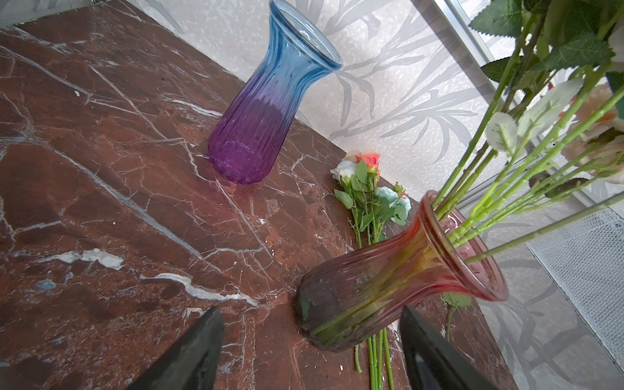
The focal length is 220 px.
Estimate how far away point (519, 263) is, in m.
0.698
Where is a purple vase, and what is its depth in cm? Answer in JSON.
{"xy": [248, 137], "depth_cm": 30.3}
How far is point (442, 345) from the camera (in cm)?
7.0
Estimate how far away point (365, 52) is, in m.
0.552
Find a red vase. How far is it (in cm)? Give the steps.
Location: (354, 294)
Edges: (316, 346), (478, 238)
Span in the image = √((478 − 316)² + (346 − 238)²) = 195 px
Real span ≈ 21.8 cm
Depth = focal length × real span ÷ span in the image = 220 × 21.8 ÷ 195 = 24.6 cm
